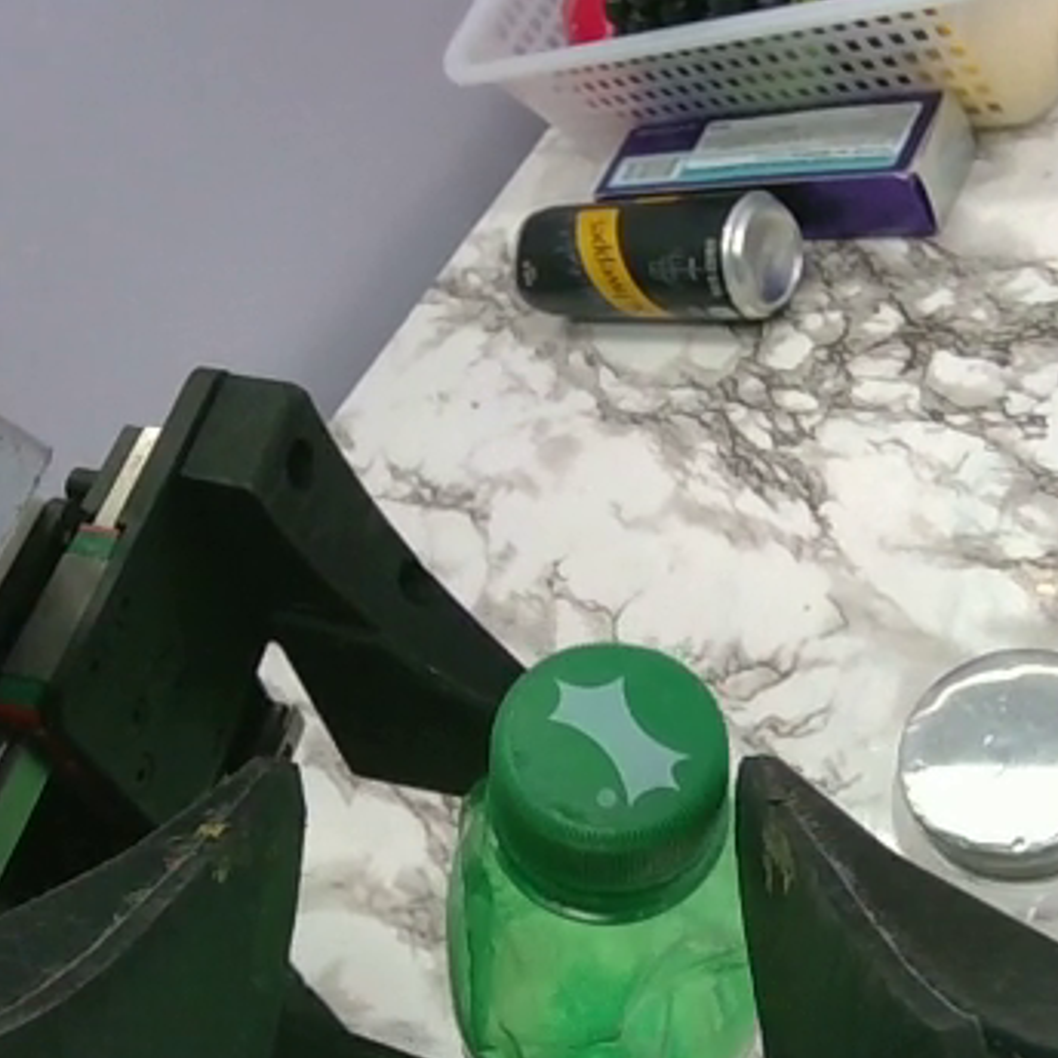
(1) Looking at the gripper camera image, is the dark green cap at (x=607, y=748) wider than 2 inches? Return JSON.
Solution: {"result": false}
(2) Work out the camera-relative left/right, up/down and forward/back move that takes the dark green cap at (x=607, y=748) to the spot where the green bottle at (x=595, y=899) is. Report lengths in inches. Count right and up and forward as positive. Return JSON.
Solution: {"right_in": 0.0, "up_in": -0.8, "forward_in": 0.3}
